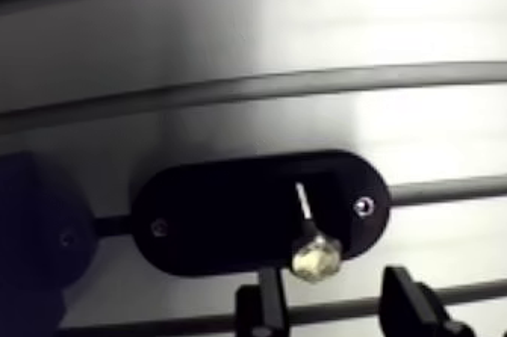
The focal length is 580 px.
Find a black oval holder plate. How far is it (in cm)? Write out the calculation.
Location: (215, 221)
Edges: (133, 227), (390, 199)
Span in the image = √((390 - 133)² + (227 - 199)²) = 259 px
Real span ≈ 10.2 cm
Distance = focal length × real span / span in the image = 580 × 10.2 / 259 = 22.8 cm
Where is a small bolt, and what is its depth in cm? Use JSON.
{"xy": [363, 204], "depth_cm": 22.6}
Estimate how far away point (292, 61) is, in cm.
21.8
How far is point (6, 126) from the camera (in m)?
0.230
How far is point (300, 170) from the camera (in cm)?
22.2
